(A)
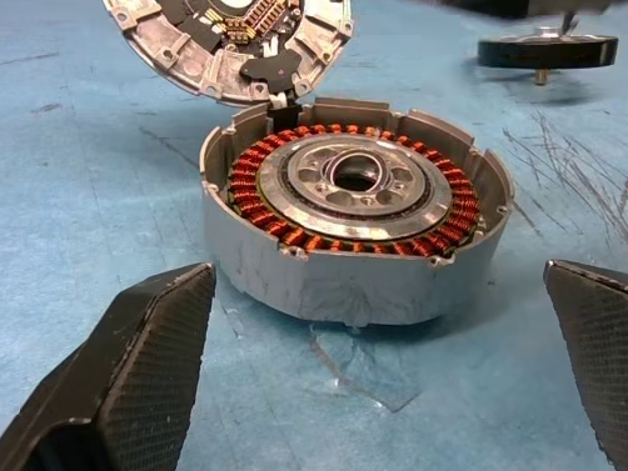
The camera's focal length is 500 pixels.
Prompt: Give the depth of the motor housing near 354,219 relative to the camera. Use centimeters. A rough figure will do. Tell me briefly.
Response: Somewhere near 14 cm.

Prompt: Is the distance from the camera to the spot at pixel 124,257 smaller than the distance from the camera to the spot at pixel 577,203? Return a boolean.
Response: true

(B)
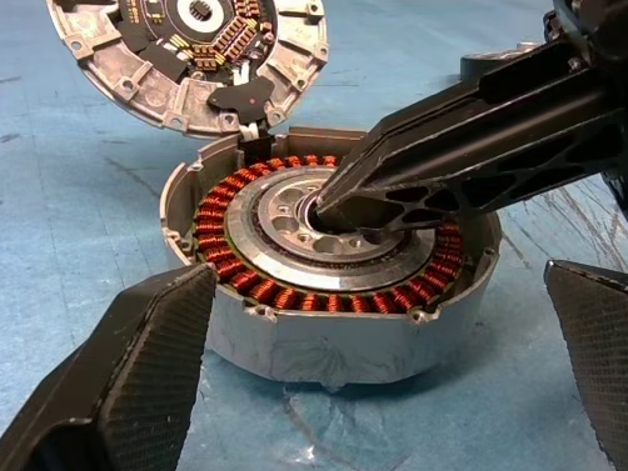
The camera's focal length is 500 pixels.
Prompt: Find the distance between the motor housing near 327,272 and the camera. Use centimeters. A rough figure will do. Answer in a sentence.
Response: The depth is 13 cm.

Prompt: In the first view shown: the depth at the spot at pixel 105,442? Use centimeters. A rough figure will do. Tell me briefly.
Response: Looks like 6 cm.

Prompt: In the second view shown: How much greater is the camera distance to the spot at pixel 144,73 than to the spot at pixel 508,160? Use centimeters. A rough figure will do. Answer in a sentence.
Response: My estimate is 5 cm.

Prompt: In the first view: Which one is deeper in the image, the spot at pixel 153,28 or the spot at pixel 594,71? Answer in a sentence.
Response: The spot at pixel 594,71 is deeper.

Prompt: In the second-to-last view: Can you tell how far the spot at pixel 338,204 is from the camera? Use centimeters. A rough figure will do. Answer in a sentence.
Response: Its depth is about 15 cm.

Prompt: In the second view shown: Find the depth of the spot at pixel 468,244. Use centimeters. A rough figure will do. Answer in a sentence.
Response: It's 14 cm away.

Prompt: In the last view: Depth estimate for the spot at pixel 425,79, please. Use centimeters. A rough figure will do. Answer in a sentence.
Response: It's about 34 cm away.

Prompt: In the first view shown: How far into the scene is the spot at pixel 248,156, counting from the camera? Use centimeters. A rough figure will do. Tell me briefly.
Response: Somewhere near 16 cm.

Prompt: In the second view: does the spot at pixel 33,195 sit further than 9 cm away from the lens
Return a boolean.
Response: true

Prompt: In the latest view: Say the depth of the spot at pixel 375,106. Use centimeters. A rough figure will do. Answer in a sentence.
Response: I'd estimate 29 cm.

